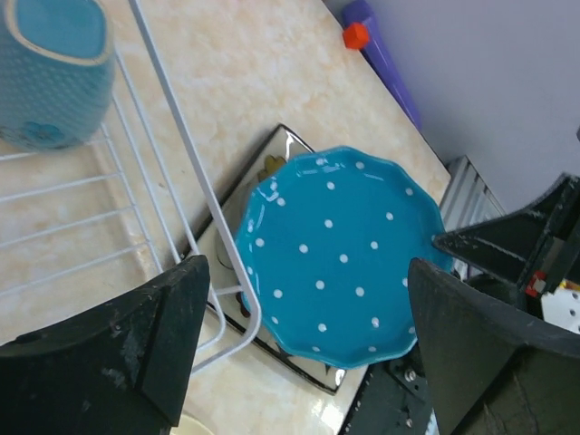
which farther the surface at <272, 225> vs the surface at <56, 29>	The surface at <272, 225>.
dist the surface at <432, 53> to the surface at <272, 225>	42 cm.
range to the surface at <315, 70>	51 cm.
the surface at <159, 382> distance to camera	10 cm.
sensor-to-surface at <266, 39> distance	48 cm.
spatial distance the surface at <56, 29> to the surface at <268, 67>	29 cm.
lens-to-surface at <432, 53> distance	59 cm.
